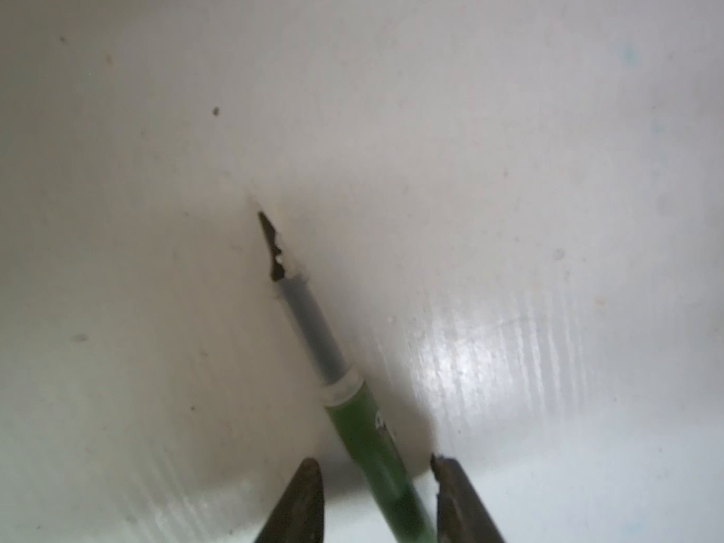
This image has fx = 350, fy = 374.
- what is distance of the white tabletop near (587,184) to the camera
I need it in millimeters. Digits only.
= 86
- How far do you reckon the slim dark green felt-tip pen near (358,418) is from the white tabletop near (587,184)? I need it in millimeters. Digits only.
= 82
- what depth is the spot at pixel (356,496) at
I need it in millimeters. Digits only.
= 102
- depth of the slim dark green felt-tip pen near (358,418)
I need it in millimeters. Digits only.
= 92
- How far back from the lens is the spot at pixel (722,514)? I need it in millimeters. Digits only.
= 113
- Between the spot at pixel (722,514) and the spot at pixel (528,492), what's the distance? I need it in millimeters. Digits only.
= 76
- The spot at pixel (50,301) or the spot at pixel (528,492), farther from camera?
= spot at pixel (528,492)
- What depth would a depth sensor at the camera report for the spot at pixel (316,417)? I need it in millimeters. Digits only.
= 96
